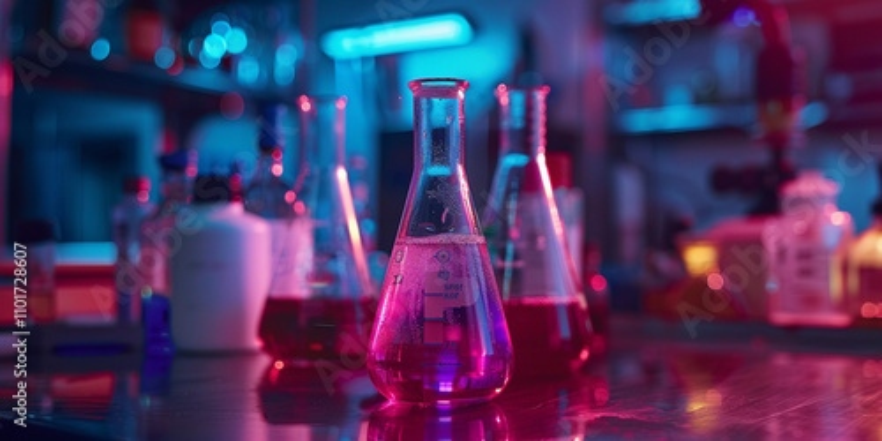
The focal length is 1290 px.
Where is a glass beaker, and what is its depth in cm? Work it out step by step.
Position in the image: (438, 274)
Edge pixels: (438, 80), (441, 404)
Size in pixels = sqrt((441 - 438)^2 + (404 - 80)^2) = 324 px
True size: about 15.7 cm
Depth = focal length * true size / size in pixels = 1290 * 15.7 / 324 = 62.5 cm
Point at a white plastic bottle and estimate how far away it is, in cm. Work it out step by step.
Position in the image: (219, 272)
Edge pixels: (216, 350), (221, 177)
Size in pixels = sqrt((221 - 216)^2 + (350 - 177)^2) = 173 px
True size: about 11.5 cm
Depth = focal length * true size / size in pixels = 1290 * 11.5 / 173 = 85.8 cm
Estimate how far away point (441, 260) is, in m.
0.627
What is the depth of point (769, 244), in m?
1.017
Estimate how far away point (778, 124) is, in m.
1.073
